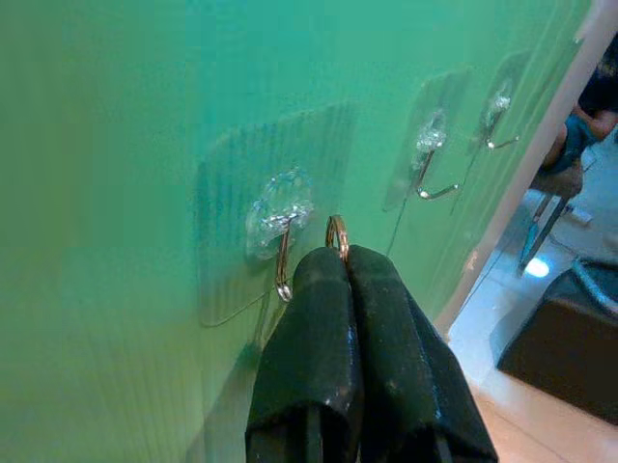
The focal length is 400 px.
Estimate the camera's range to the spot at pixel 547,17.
Roughly 19.4 cm.
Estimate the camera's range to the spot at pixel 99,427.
Roughly 9.0 cm.
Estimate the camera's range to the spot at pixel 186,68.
Roughly 6.1 cm.
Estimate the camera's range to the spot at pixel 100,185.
Roughly 6.1 cm.
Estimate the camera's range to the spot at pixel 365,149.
Roughly 11.7 cm.
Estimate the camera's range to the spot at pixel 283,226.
Roughly 10.4 cm.
